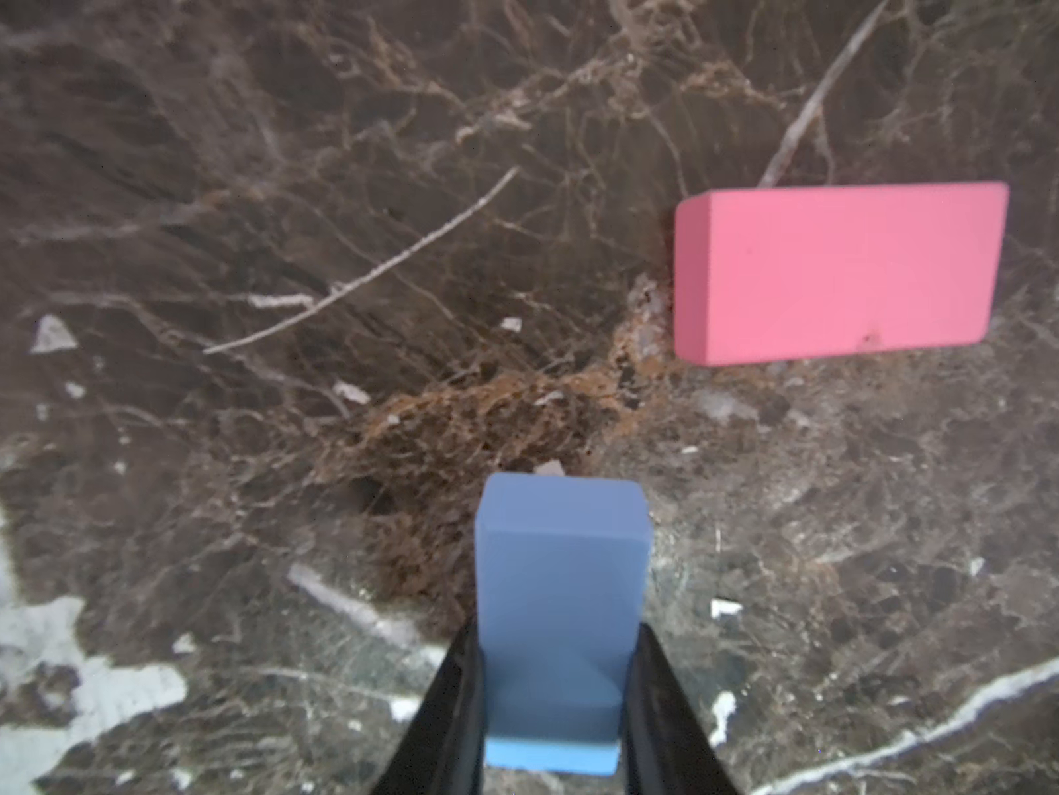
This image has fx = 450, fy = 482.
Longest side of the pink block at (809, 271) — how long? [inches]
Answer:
2.5 in
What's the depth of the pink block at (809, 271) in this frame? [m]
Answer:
0.081 m
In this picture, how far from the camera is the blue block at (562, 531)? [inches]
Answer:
2.8 in
